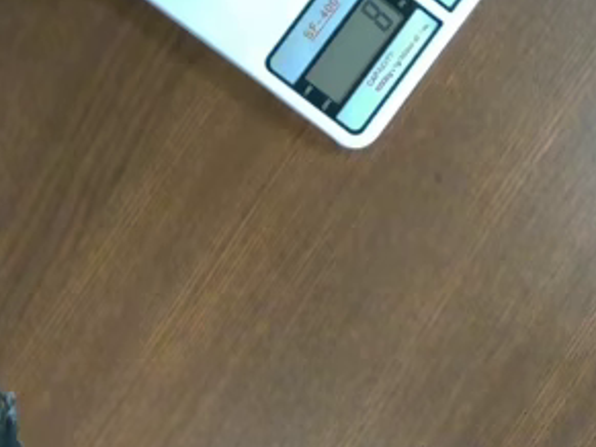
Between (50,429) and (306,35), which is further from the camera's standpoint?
(50,429)

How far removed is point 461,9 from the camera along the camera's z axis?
306 millimetres

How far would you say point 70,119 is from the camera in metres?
0.333

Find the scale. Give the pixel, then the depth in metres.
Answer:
(365, 19), 0.305 metres

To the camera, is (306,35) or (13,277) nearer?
(306,35)

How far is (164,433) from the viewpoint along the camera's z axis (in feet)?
1.085

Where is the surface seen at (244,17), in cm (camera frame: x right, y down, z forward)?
(-2.4, -9.4, 30.3)

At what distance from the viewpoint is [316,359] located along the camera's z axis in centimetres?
32.6

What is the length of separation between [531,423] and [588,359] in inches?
1.64

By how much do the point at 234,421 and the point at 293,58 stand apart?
0.576 ft

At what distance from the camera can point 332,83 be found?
306 millimetres

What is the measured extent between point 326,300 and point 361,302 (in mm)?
17

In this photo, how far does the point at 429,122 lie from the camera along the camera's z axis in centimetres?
32.2

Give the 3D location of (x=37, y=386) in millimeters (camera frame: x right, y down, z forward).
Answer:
(-126, 79, 335)

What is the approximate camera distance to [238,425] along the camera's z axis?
0.328 m

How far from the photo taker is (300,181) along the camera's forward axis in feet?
1.069

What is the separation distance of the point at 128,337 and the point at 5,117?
12.4 cm

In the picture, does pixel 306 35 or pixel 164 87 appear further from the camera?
pixel 164 87
